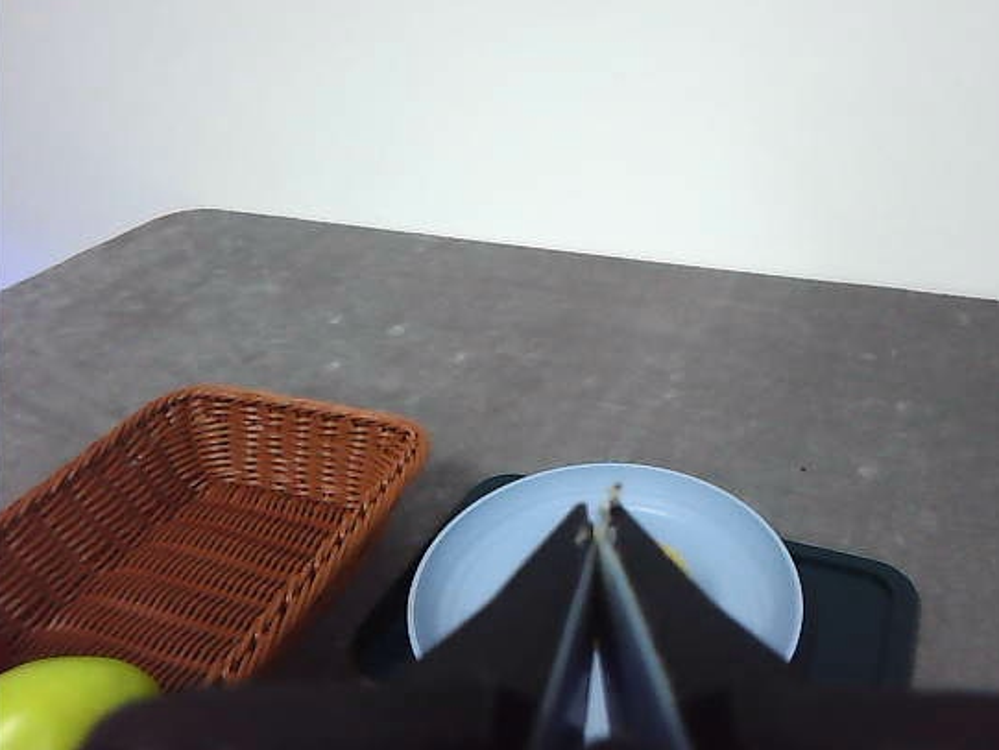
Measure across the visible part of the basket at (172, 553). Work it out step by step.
Actual span: about 18.8 cm
Edge pixels: (7, 508), (353, 561)
Span in the image = sqrt((353 - 7)^2 + (561 - 508)^2) = 350 px
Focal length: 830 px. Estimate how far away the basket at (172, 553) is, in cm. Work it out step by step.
Distance = focal length * actual span / span in the image = 830 * 18.8 / 350 = 44.6 cm
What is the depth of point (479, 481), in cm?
54.4
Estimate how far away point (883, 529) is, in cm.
49.4
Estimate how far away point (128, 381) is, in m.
0.667
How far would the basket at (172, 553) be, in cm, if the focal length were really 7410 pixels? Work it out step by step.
Distance = focal length * actual span / span in the image = 7410 * 18.8 / 350 = 398.0 cm
